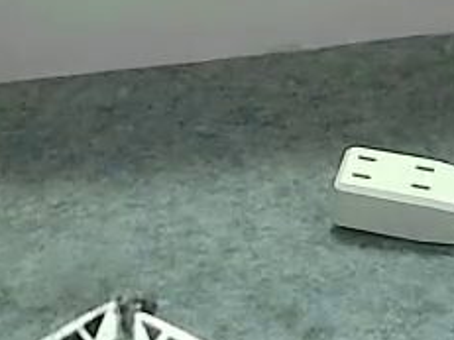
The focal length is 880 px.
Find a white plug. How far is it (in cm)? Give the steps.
Pixel: (390, 193)
Opposite edges: (404, 238), (420, 157)
Size in pixels = √((420 − 404)² + (238 − 157)²) = 83 px
Actual size ≈ 3.2 cm
Depth = focal length × actual size / size in pixels = 880 × 3.2 / 83 = 33.9 cm
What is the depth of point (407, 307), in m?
0.30
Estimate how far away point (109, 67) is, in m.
0.48
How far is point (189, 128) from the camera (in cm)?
41.8
